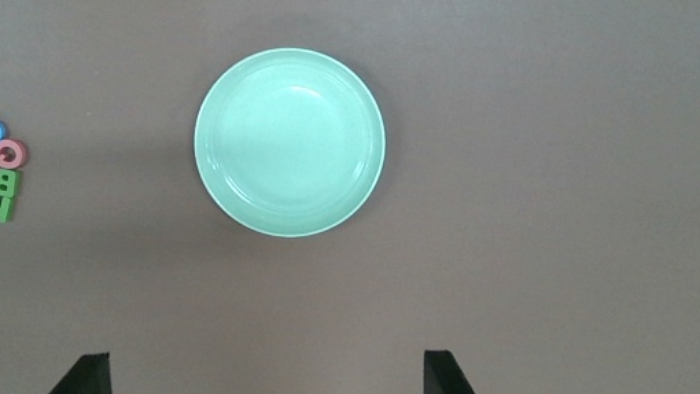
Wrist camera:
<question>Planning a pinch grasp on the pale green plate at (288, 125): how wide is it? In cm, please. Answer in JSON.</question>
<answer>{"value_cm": 19.7}</answer>
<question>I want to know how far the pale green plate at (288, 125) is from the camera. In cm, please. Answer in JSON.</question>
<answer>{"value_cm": 56.9}</answer>
